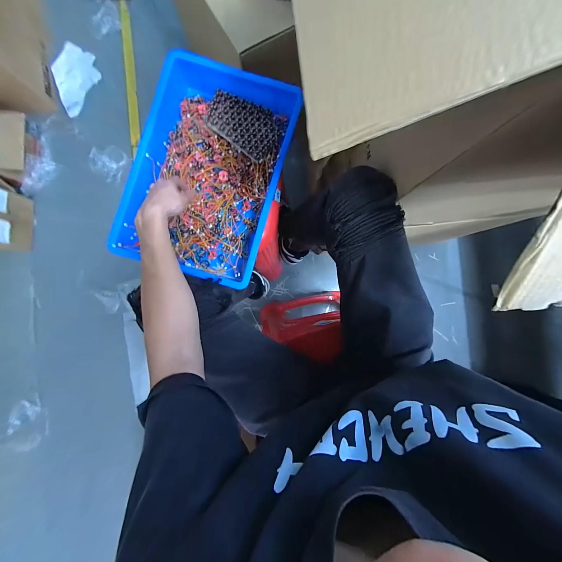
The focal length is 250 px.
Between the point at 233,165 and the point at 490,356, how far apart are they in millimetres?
1232

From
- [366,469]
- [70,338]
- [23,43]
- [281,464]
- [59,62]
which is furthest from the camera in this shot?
[70,338]

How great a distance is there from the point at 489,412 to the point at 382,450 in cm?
10.5

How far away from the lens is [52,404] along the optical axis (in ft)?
3.783

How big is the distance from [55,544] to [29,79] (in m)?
1.955

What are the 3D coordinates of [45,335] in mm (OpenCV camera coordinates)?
(-1101, 252, 1144)

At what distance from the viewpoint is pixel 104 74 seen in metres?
1.042

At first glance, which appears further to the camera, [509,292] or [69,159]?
[69,159]

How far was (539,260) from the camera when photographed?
0.720ft

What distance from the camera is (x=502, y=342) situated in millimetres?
1063

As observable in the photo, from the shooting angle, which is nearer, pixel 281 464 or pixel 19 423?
pixel 281 464

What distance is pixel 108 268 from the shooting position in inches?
56.96

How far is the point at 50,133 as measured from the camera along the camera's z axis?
102.8 centimetres

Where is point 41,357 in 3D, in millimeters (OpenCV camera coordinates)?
(-1108, 357, 1135)

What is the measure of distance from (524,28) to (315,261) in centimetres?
86.1

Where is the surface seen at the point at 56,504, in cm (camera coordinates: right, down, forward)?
(-102.2, 102.0, 111.8)

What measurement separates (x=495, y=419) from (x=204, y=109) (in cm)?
71.6

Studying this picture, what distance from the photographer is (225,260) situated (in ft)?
1.843

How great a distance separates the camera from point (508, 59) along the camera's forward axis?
0.541ft

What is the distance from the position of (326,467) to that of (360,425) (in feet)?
0.204

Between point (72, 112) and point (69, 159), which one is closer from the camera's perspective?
point (72, 112)

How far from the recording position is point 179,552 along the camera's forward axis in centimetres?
17.0

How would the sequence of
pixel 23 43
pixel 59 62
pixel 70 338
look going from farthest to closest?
1. pixel 70 338
2. pixel 59 62
3. pixel 23 43
